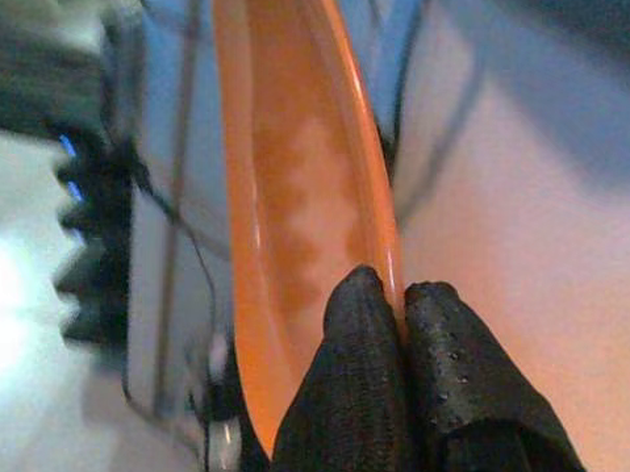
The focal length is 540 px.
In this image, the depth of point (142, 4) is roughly 48cm.
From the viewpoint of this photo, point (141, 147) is 54cm away.
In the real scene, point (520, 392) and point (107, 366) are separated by 87cm, point to point.
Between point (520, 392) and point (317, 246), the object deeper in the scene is point (317, 246).
